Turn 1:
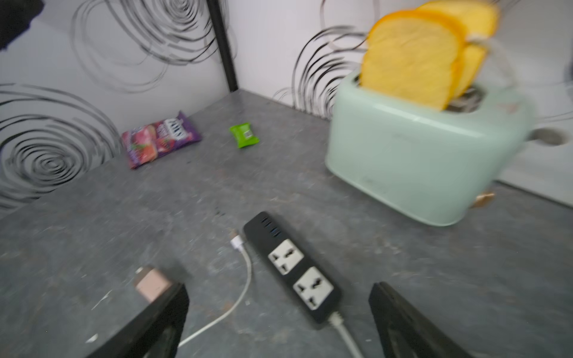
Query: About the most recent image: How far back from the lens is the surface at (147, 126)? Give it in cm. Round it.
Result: 51
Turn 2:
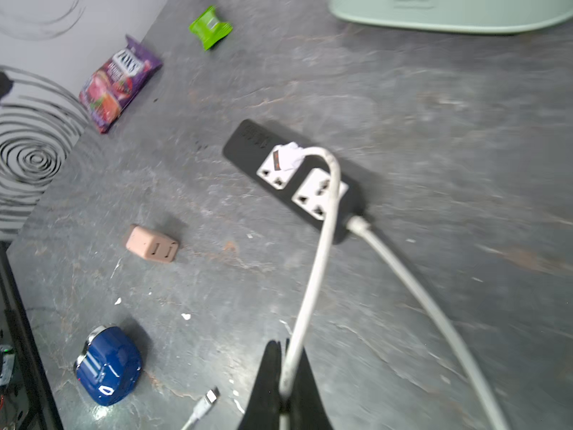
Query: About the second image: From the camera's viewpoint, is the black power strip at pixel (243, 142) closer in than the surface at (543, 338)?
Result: No
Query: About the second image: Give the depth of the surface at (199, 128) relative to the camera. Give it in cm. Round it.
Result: 34
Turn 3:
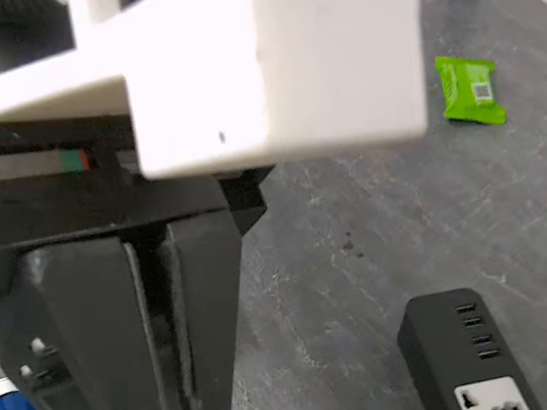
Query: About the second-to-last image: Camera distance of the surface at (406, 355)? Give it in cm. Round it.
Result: 17
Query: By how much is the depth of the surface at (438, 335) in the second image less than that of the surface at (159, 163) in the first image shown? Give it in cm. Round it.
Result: 30
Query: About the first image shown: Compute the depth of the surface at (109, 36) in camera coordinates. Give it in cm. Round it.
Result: 47
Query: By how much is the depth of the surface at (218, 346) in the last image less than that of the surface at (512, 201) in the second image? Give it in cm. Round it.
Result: 4
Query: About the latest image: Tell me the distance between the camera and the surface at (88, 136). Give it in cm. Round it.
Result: 13
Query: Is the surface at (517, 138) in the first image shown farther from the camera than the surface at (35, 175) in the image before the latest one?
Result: No
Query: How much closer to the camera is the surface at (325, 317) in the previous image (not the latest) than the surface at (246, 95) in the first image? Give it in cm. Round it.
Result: 47
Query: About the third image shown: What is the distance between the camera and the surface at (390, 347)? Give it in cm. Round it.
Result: 35
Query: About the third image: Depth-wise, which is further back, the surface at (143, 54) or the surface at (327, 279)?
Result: surface at (327, 279)
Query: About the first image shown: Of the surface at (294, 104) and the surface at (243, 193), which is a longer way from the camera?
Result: surface at (294, 104)
